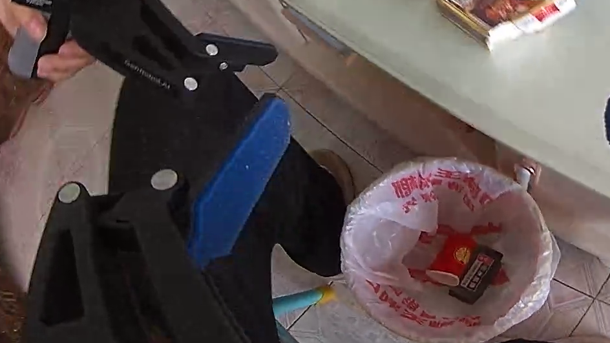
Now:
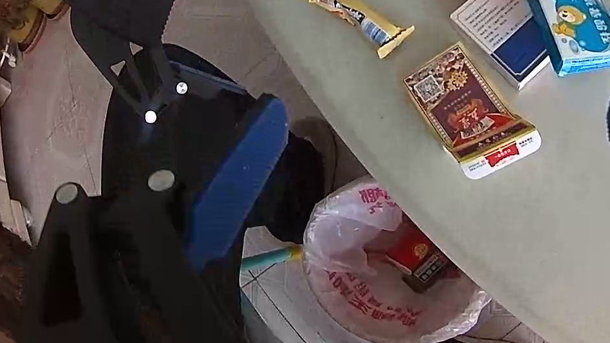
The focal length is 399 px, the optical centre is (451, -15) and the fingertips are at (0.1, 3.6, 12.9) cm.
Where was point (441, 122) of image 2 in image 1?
[481, 17]
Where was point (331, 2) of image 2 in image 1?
out of view
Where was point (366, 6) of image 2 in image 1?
out of view
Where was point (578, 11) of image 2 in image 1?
out of view
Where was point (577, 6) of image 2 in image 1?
out of view
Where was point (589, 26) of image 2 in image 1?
out of view
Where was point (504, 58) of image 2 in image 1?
out of view
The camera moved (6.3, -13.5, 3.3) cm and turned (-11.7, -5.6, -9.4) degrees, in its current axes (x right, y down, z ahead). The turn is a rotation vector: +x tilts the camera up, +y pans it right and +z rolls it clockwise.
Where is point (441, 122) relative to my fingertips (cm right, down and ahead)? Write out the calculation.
Same point in image 1: (481, 17)
Lens distortion: small
Without the rotation = (481, 17) rotated by (11.7, 5.6, 9.4) degrees = (522, -57)
Shift in y = -57 − 122 = -179 px
Pixels from centre = -57 − (-15) = -42 px
Depth = (focal length × move down − pixels from centre × move ahead) / shift = (399 × (-13.5) − (-42) × 3.3) / (-179) = (-5386.5 − (-138.6)) / (-179) = -5247.9 / (-179) = 29.3 cm
Right of the camera ≈ -0.8 cm
Down from the camera ≈ 10.5 cm
From the fingertips = (right, down, depth) − fingertips = (-0.8, 10.5, 29.3) − (0.1, 3.6, 12.9) = (-0.9, 6.9, 16.4) cm
Would closing now pinch that exact spot? no
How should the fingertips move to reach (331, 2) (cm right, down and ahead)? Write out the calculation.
Same point in image 1: out of view, so can't triangulate
Depth ≈ 34.2 cm
Right of the camera ≈ -10.7 cm
Down from the camera ≈ 1.5 cm
From the fingertips = (right, down, depth) − fingertips = (-10.7, 1.5, 34.2) − (0.1, 3.6, 12.9) = (-10.8, -2.1, 21.3) cm
Would closing now pinch that exact spot? no
